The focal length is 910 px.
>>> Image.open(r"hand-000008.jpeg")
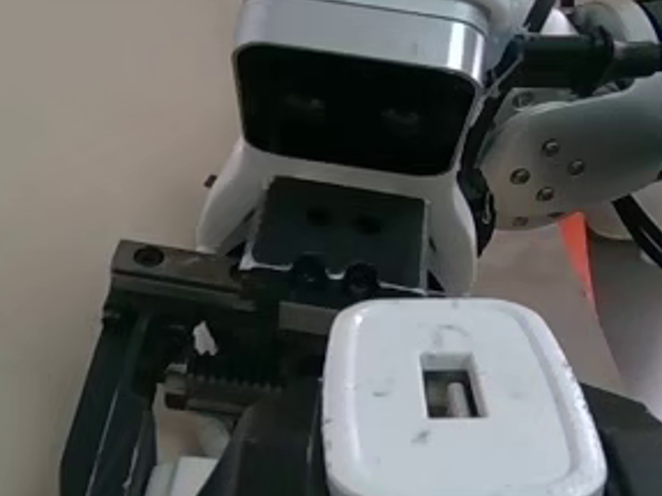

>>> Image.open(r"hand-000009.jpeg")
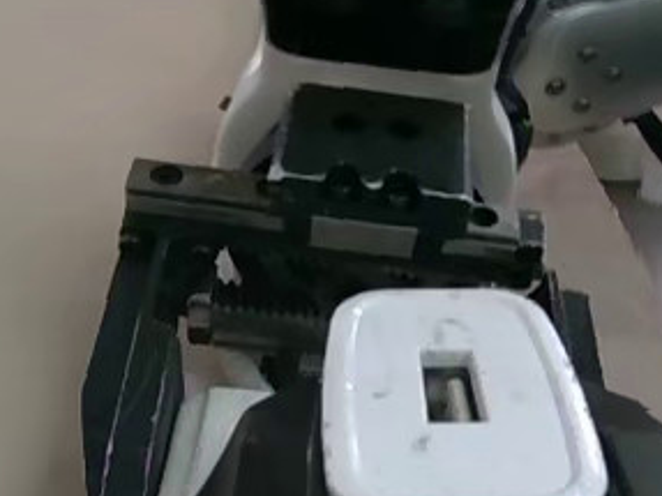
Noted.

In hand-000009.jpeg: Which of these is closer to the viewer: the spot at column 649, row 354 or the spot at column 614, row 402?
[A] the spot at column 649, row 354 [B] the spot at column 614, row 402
B
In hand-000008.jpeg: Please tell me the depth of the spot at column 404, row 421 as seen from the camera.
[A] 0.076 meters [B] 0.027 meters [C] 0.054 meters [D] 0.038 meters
A
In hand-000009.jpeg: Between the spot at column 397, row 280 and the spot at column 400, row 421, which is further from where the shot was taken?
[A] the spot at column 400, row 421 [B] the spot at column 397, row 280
B
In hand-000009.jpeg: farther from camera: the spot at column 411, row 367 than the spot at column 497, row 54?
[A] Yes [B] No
B
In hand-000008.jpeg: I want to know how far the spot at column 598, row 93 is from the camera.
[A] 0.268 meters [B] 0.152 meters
A
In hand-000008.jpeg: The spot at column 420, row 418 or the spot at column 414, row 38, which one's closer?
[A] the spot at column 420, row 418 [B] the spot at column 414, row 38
A
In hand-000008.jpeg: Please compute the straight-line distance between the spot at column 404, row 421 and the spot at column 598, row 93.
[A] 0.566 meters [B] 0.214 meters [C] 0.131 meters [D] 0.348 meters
B
